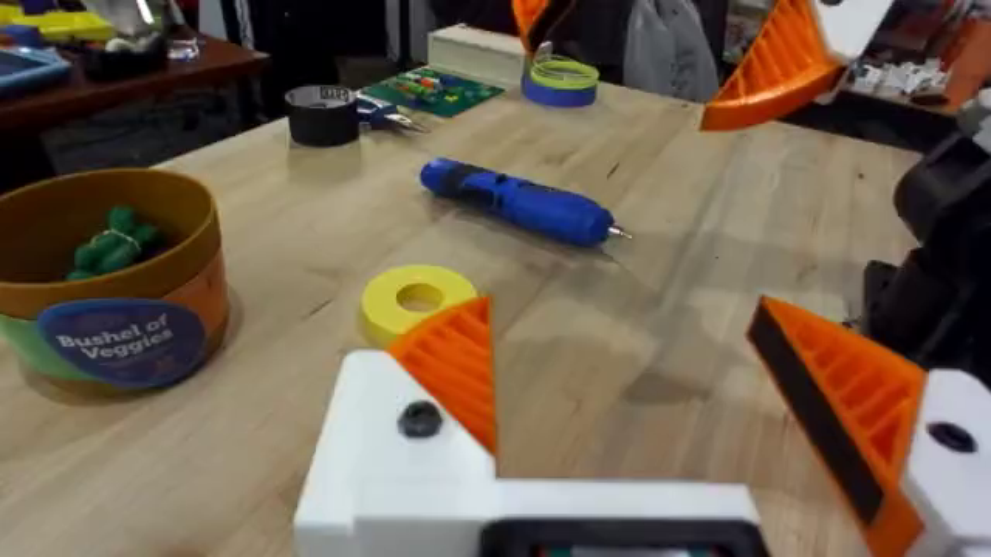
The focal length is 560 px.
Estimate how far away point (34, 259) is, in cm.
37.0
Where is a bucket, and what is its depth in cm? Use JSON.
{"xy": [118, 331], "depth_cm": 31.5}
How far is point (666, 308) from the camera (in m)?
0.47
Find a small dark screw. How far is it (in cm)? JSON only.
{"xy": [421, 420], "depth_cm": 12.3}
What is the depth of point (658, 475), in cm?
33.4
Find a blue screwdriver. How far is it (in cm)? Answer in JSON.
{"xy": [559, 214], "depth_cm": 51.7}
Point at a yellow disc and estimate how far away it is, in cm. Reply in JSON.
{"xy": [414, 291], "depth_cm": 44.9}
